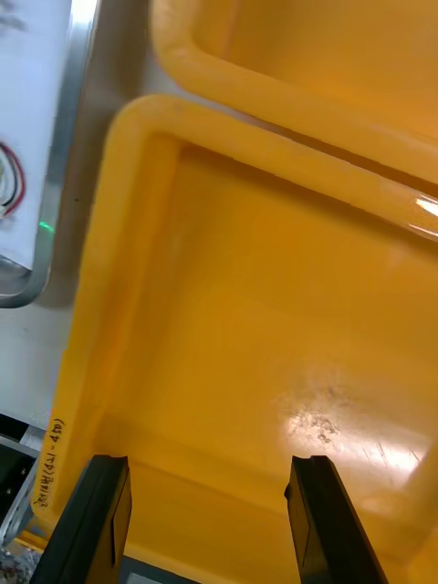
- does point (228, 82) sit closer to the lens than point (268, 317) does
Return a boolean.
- true
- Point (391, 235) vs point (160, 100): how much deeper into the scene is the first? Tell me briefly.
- The additional distance from the camera to point (391, 235), beyond point (160, 100), is 7.2cm.
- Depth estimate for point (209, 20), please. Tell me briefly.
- From where the picture was taken, point (209, 20) is about 16.0cm away.
